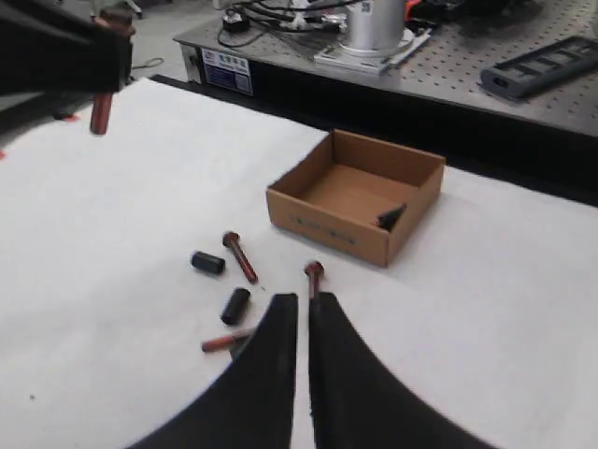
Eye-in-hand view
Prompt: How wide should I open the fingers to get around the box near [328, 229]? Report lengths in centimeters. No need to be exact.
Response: Somewhere near 16 cm.

